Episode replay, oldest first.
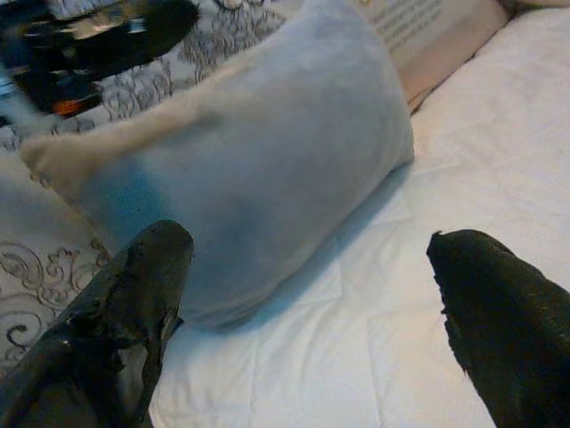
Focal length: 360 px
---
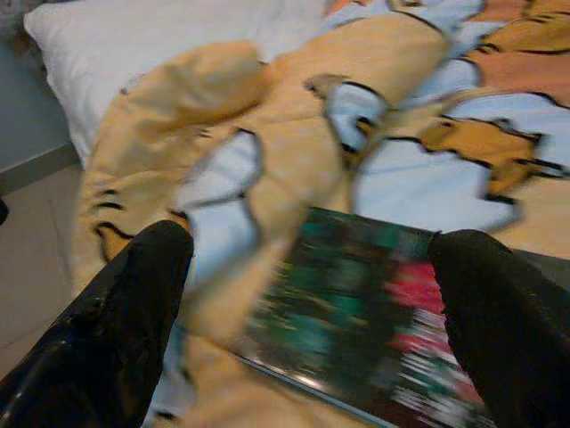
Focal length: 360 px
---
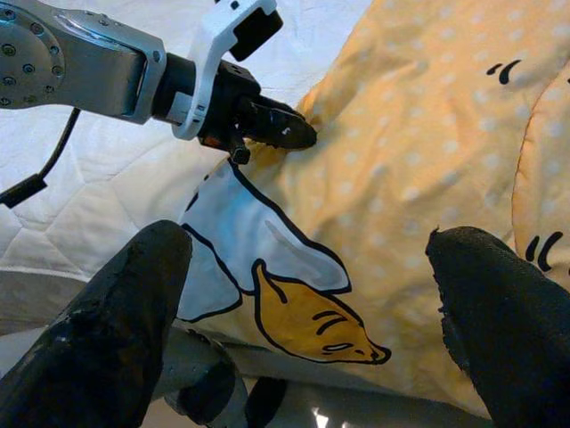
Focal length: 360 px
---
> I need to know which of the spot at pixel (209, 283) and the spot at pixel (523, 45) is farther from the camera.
spot at pixel (209, 283)
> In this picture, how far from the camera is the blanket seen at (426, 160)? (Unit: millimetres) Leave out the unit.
259
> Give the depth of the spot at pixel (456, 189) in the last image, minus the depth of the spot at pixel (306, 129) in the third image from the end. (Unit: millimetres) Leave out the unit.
-108
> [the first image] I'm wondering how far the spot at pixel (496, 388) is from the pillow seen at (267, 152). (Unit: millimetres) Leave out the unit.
285
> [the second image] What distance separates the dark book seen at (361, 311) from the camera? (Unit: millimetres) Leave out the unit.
236
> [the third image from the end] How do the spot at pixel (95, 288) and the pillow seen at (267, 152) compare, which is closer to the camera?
spot at pixel (95, 288)
